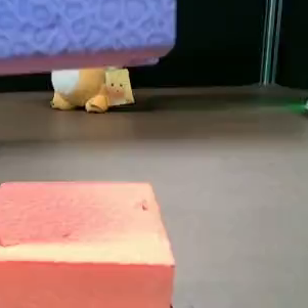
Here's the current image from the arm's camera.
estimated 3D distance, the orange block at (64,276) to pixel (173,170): 0.339 m
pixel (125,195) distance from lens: 0.148 m
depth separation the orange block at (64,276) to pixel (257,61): 1.307 m
